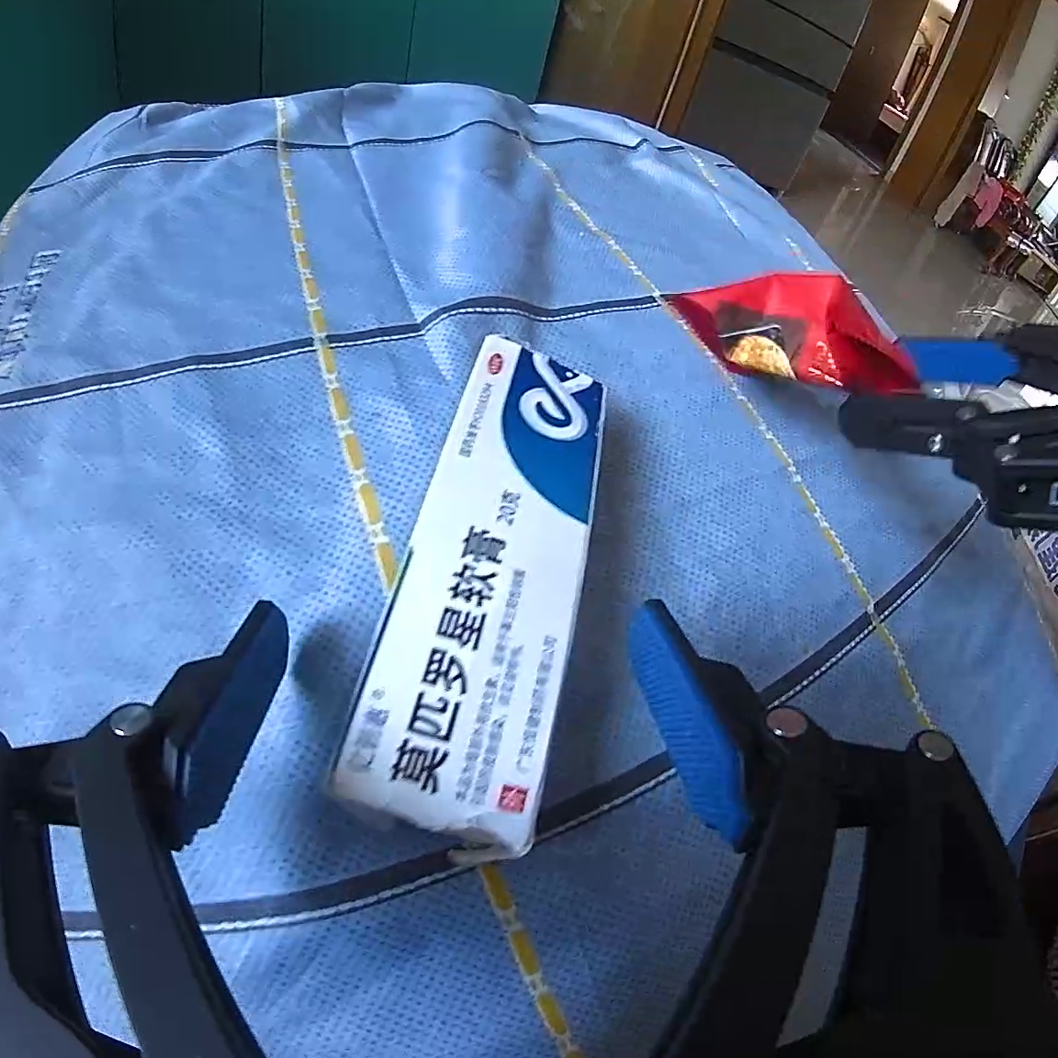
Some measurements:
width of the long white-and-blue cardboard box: 0.04 m
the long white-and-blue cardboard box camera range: 0.12 m
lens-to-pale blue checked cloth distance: 0.16 m
